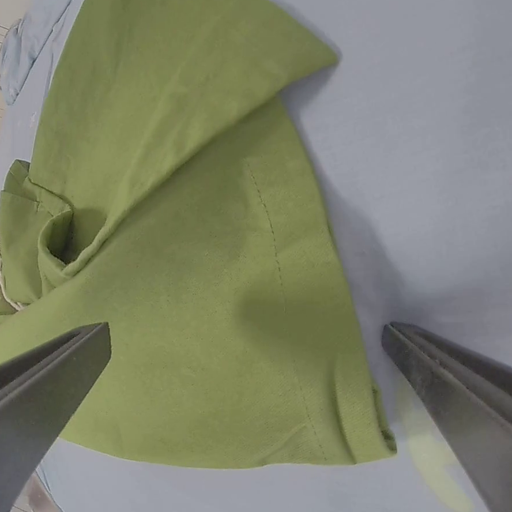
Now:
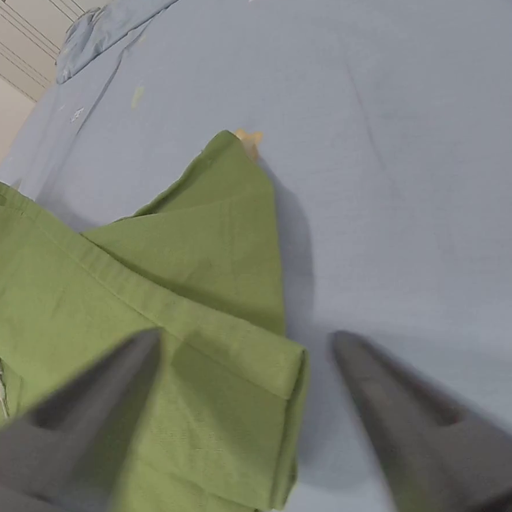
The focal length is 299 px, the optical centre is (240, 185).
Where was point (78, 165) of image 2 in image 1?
hidden
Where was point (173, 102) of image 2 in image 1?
hidden
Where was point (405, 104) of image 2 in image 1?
out of view
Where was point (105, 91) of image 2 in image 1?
[49, 87]
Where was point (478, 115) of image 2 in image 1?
out of view
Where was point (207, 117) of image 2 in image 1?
hidden
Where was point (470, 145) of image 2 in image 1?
out of view
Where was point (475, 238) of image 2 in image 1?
[360, 44]
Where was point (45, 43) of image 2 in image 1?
out of view
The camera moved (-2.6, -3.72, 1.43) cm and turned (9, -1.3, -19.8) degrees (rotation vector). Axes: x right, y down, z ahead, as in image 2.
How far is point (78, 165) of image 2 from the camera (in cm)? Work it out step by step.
In image 1: hidden, so can't triangulate
Depth ≈ 35.2 cm
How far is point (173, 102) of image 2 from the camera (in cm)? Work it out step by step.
In image 1: hidden, so can't triangulate
Depth ≈ 27.8 cm
